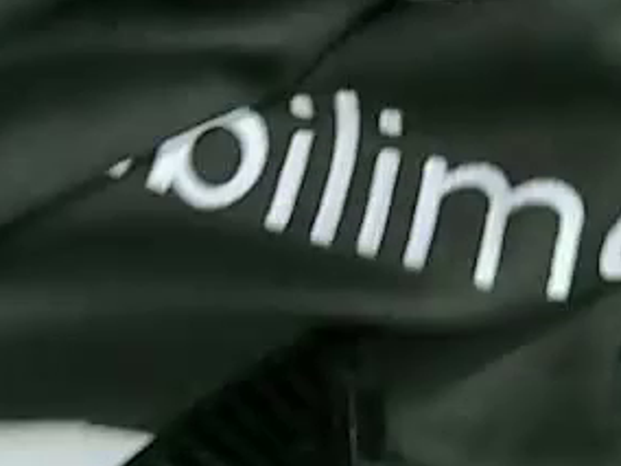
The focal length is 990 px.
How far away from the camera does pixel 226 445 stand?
4.19 inches

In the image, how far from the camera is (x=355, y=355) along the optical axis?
12.6cm

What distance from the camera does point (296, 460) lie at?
10.5 centimetres

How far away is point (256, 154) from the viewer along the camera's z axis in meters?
0.121
